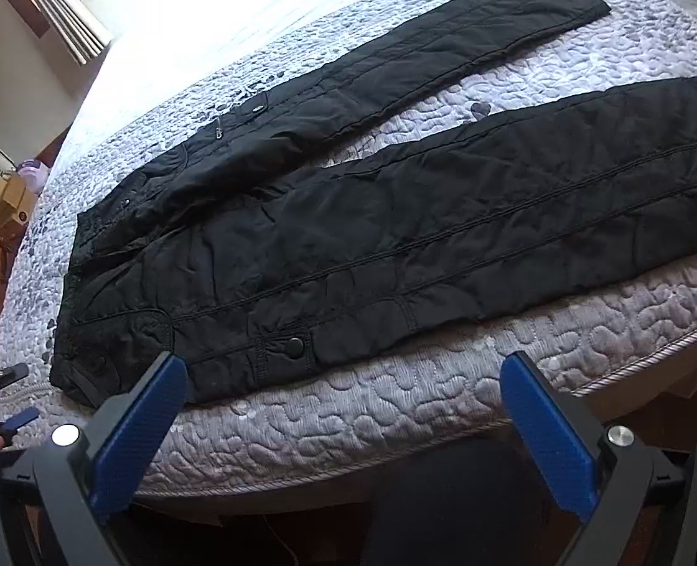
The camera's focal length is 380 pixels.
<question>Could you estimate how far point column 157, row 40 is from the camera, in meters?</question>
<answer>around 0.994m</answer>
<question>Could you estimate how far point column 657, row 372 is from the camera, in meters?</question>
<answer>around 0.236m</answer>
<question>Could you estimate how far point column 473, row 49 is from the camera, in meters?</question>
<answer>around 0.405m</answer>
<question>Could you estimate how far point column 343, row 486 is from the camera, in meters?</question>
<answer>around 0.319m</answer>
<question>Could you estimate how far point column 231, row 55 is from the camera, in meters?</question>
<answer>around 0.713m</answer>
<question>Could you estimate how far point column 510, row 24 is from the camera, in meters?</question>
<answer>around 0.405m</answer>
